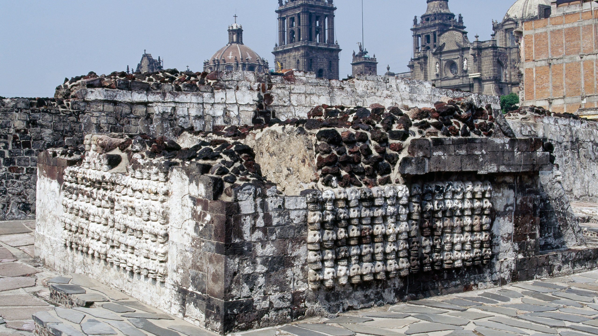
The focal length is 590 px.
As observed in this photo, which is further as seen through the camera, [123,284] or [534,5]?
[534,5]

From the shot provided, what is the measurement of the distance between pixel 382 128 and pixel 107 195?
3.24 metres

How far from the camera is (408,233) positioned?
20.5ft

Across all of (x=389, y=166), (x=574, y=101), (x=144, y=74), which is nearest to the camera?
(x=389, y=166)

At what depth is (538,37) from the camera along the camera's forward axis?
34.9 meters

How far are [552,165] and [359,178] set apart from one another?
301 cm

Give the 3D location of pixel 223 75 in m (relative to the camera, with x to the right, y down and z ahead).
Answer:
(-1.51, -1.84, 11.73)

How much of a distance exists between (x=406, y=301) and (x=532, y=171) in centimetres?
245

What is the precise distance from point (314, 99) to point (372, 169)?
263 inches

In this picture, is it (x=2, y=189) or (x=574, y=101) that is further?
(x=574, y=101)

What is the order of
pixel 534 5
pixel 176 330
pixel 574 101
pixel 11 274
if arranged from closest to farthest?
pixel 176 330 → pixel 11 274 → pixel 574 101 → pixel 534 5

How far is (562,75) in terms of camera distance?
1340 inches

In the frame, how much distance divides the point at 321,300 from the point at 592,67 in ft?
107

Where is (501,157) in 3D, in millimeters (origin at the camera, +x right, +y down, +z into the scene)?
(2377, -122, 6926)

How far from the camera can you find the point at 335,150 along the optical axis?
6.11 metres

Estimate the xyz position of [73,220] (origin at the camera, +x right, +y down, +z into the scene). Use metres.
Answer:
(-2.90, 0.68, 7.57)

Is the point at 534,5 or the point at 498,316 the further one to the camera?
the point at 534,5

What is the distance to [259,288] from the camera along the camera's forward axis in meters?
5.30

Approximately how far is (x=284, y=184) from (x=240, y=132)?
1.46 metres

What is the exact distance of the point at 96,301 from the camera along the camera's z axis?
5855 millimetres

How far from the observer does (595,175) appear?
685 inches

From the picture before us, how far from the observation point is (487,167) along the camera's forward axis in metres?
6.81

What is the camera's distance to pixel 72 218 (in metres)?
7.62
